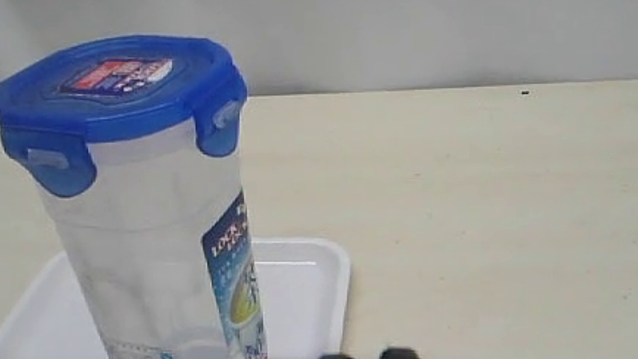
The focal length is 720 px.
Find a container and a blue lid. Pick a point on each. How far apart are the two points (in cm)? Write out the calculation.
Container: at (122, 124), depth ≈ 23.8 cm
Blue lid: at (115, 89), depth ≈ 25.9 cm
Gap across the image ≈ 1.8 cm
Depth gap = 25.9 - 23.8 = 2.1 cm
Straight-line distance = √(gap across the image² + depth gap²) = √(1.8² + 2.1²) = 2.8 cm
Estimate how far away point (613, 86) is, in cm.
64.7
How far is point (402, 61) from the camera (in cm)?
66.8
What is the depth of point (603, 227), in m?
0.470
